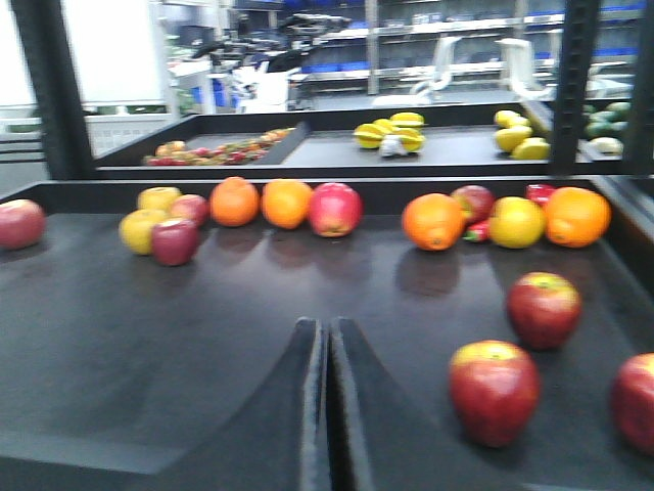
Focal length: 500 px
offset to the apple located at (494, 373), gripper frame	right: 14.2cm, down: 18.8cm and forward: 24.4cm
